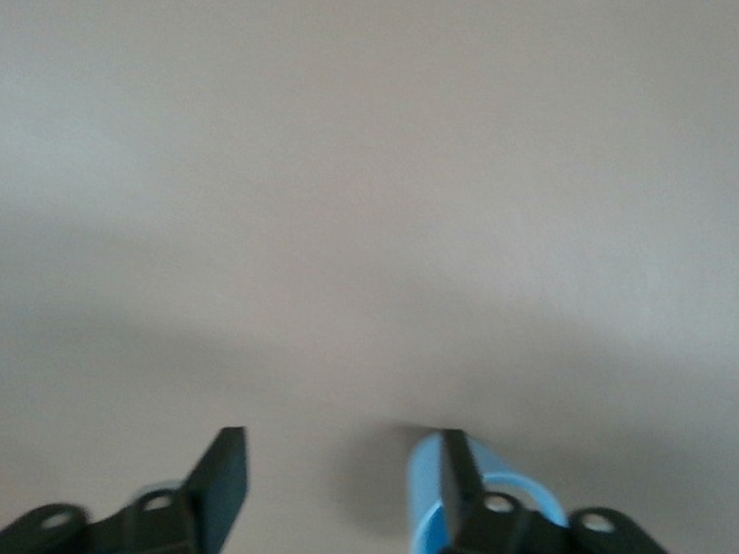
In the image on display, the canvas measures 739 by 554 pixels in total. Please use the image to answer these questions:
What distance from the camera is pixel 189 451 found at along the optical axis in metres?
0.352

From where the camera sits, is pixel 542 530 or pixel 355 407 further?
pixel 355 407

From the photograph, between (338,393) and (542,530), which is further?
(338,393)

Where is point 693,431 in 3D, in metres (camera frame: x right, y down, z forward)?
(0.236, 0.113, 0.375)

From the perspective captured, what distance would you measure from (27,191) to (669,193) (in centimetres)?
43.5

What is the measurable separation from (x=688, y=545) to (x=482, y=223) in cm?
28.1

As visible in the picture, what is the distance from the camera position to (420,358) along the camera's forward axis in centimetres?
36.1

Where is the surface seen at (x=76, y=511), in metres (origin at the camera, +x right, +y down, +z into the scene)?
(-0.062, 0.049, 0.110)

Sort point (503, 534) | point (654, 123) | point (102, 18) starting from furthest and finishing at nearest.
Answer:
point (654, 123)
point (102, 18)
point (503, 534)

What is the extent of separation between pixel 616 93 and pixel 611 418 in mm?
229

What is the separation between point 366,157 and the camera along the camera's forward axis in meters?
0.353

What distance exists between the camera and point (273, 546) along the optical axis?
0.359 meters

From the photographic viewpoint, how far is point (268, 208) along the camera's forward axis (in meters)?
0.350

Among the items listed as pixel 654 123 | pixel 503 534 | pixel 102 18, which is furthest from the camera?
pixel 654 123

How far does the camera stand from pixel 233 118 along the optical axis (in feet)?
1.134

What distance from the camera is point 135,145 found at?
13.46 inches

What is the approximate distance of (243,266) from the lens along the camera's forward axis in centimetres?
35.0

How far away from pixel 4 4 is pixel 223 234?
0.653ft

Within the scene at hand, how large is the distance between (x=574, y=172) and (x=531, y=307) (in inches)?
3.88

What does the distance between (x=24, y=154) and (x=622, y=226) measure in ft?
1.326

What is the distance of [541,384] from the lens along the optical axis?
0.367m

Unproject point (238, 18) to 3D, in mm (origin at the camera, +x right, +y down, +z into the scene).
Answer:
(-86, -170, 343)

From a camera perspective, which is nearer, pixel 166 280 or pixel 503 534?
pixel 503 534
